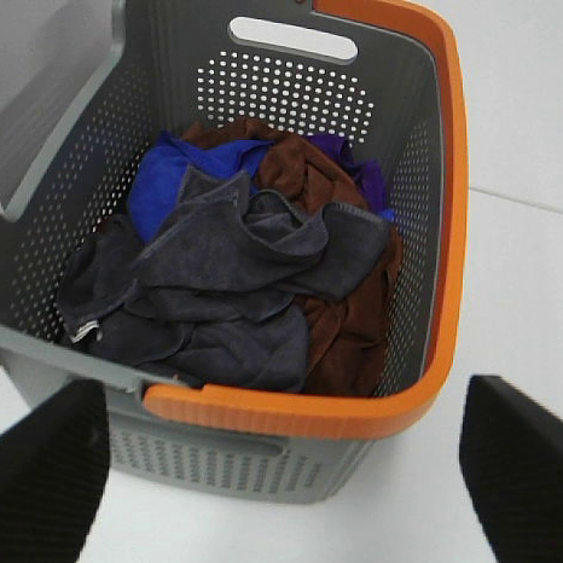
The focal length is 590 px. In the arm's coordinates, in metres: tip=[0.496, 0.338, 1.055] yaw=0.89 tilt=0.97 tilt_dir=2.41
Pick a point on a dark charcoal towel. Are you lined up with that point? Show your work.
Dark charcoal towel: at (225, 284)
Where the gripper would land if lowered straight down: below the picture
Error right in the picture: about -0.018 m
Error up in the picture: about 0.185 m
Picture right, in the arm's axes = (cos(yaw), sin(yaw)) = (cos(0.89), sin(0.89)) = (0.629, 0.777)
Picture up, in the arm's axes = (-sin(yaw), cos(yaw)) = (-0.777, 0.629)
Move = error right * picture right + error up * picture up = -0.018 * (0.629, 0.777) + 0.185 * (-0.777, 0.629) = (-0.155, 0.102) m
Goal = tip + move = (0.496, 0.338) + (-0.155, 0.102) = (0.341, 0.440) m
Length of the move = sqrt((-0.155)^2 + 0.102^2) = 0.186 m
Lined up (within 0.02 m)? 0.186 >= 0.02, so no
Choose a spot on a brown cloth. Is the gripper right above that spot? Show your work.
Brown cloth: at (315, 181)
Where the gripper would land if lowered straight down: below the picture
Error right in the picture: about 0.055 m
Error up in the picture: about 0.320 m
Picture right, in the arm's axes = (cos(yaw), sin(yaw)) = (cos(0.89), sin(0.89)) = (0.629, 0.777)
Picture up, in the arm's axes = (-sin(yaw), cos(yaw)) = (-0.777, 0.629)
Move = error right * picture right + error up * picture up = 0.055 * (0.629, 0.777) + 0.320 * (-0.777, 0.629) = (-0.214, 0.244) m
Goal = tip + move = (0.496, 0.338) + (-0.214, 0.244) = (0.282, 0.582) m
Length of the move = sqrt((-0.214)^2 + 0.244^2) = 0.325 m
Lined up (within 0.02 m)? 0.325 >= 0.02, so no
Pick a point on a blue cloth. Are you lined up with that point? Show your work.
Blue cloth: at (172, 176)
Where the gripper would land if lowered straight down: below the picture
Error right in the picture: about -0.070 m
Error up in the picture: about 0.305 m
Picture right, in the arm's axes = (cos(yaw), sin(yaw)) = (cos(0.89), sin(0.89)) = (0.629, 0.777)
Picture up, in the arm's axes = (-sin(yaw), cos(yaw)) = (-0.777, 0.629)
Move = error right * picture right + error up * picture up = -0.070 * (0.629, 0.777) + 0.305 * (-0.777, 0.629) = (-0.281, 0.137) m
Goal = tip + move = (0.496, 0.338) + (-0.281, 0.137) = (0.215, 0.475) m
Length of the move = sqrt((-0.281)^2 + 0.137^2) = 0.313 m
Lined up (within 0.02 m)? 0.313 >= 0.02, so no
